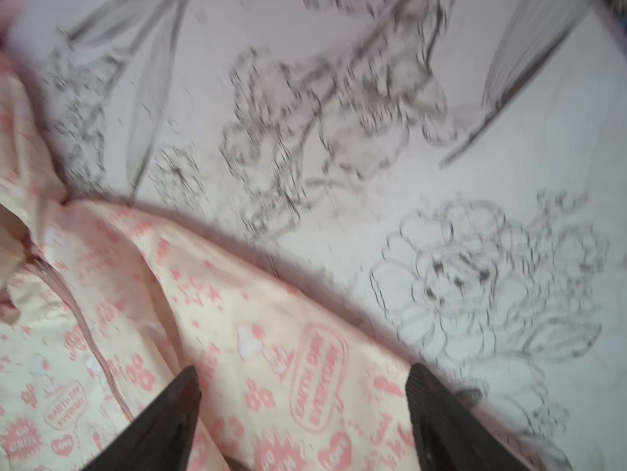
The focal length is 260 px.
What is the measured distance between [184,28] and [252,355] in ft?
0.882

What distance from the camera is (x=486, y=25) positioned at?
168 millimetres

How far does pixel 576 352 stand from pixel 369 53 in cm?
23.0

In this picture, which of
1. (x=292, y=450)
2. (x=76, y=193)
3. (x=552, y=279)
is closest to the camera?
(x=552, y=279)

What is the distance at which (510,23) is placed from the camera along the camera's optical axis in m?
0.165

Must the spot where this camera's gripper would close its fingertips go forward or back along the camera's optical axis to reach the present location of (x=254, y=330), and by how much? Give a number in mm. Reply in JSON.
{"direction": "forward", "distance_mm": 121}

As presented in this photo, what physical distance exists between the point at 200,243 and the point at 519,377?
10.21 inches

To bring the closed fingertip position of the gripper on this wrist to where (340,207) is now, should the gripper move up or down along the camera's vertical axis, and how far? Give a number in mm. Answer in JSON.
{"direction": "up", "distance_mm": 69}

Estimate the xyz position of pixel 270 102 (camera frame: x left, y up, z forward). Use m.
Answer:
(0.035, 0.100, 0.210)

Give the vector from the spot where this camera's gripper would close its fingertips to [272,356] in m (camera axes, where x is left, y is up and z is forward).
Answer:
(0.030, -0.042, 0.119)

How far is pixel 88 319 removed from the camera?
0.237 metres

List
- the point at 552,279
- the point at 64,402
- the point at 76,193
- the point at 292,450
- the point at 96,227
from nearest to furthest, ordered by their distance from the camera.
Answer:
the point at 552,279 → the point at 292,450 → the point at 96,227 → the point at 76,193 → the point at 64,402

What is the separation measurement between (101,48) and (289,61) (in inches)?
7.88

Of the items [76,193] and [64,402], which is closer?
[76,193]

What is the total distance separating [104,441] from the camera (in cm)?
31.0

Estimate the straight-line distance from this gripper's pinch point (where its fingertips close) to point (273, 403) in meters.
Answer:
0.148

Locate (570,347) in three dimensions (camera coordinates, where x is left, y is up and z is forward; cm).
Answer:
(-16.6, -6.8, 17.9)

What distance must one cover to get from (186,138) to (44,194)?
16.5 cm

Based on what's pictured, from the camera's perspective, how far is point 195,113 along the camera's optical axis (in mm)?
229

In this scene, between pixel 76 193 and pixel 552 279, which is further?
pixel 76 193

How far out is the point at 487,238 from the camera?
0.183 metres

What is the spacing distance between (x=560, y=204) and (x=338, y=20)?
18.6cm

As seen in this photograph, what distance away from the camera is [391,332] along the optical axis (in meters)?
0.207

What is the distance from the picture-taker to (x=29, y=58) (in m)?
0.274

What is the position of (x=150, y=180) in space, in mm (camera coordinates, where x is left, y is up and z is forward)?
(161, 50, 253)

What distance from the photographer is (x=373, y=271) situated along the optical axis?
20.5cm
